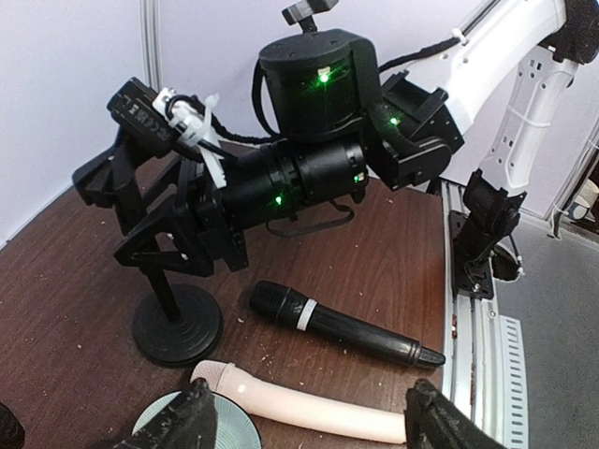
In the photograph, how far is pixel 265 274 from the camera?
413 millimetres

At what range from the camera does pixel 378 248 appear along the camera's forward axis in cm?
47.3

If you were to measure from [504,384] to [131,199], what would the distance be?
443 millimetres

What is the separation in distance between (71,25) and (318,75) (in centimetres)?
60.1

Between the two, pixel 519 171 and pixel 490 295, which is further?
pixel 490 295

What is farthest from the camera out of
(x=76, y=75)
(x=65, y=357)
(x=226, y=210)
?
(x=76, y=75)

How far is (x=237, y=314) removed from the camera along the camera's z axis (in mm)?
363

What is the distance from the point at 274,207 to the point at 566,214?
71.3 centimetres

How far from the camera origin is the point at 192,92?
0.681 m

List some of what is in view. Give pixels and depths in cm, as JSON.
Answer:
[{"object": "stand", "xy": [176, 325], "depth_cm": 31.9}, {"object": "pink-beige microphone", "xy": [299, 403], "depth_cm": 26.1}]

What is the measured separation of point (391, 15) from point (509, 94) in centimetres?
27.2

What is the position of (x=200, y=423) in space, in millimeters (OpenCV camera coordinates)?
(-32, 57, 79)

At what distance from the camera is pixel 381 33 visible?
492 millimetres

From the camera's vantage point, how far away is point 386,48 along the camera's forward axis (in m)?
0.508

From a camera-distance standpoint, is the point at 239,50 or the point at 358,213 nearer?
the point at 358,213

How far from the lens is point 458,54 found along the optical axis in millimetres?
200

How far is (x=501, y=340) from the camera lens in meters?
0.360

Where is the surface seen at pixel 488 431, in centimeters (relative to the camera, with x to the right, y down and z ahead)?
(20.4, 22.4, 26.9)
